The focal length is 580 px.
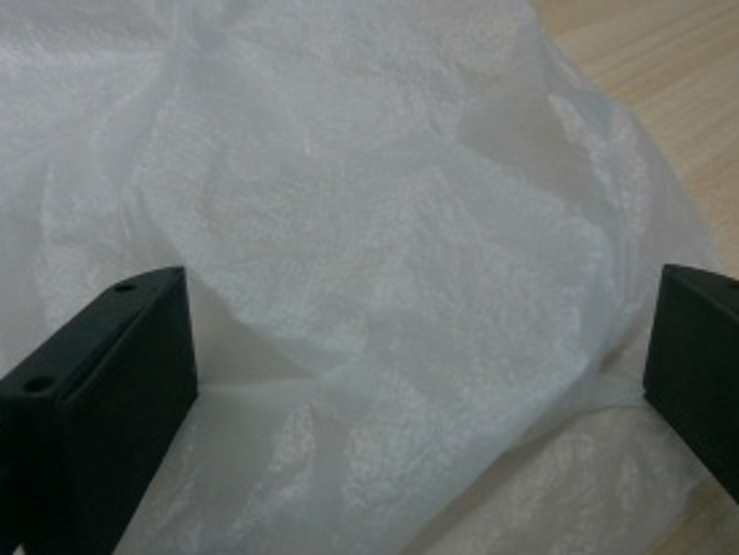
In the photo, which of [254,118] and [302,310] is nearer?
[302,310]

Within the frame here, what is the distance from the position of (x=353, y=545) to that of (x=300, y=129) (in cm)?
8.7

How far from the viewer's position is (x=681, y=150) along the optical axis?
0.129 m

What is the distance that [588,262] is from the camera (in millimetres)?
116

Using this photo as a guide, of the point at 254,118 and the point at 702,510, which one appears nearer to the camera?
the point at 702,510

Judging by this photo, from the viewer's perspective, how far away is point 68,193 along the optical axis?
12.3cm

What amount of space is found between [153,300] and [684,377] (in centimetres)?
7.5

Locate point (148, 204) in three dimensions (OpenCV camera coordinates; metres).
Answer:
(-0.047, -0.015, 0.122)

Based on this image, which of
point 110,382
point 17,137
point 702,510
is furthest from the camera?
point 17,137

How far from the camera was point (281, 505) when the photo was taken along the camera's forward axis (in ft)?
0.309

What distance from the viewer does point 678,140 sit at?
5.12 inches

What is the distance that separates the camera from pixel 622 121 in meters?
0.133

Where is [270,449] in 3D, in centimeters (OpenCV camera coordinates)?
(-1.7, 2.9, 9.8)

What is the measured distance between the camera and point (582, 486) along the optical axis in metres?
0.096

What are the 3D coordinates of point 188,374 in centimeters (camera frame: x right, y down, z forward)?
(-2.8, 1.5, 9.1)

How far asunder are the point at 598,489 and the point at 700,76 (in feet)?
0.344

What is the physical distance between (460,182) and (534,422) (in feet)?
0.172

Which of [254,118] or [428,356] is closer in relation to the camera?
[428,356]

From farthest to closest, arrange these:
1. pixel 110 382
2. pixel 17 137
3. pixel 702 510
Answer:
pixel 17 137 > pixel 702 510 > pixel 110 382

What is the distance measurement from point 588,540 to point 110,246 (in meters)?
0.103

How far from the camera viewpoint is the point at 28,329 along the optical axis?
10.9cm

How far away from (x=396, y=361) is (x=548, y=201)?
4.8 centimetres

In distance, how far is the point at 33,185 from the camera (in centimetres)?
12.4
